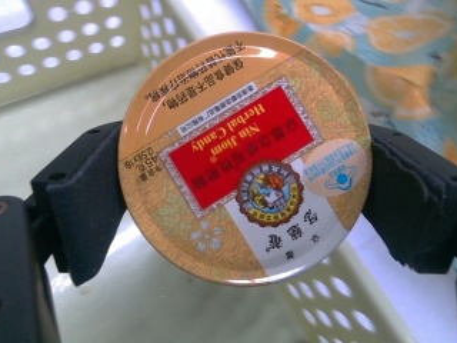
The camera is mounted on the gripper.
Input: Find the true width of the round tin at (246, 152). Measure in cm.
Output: 6.6
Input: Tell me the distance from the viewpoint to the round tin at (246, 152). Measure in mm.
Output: 78
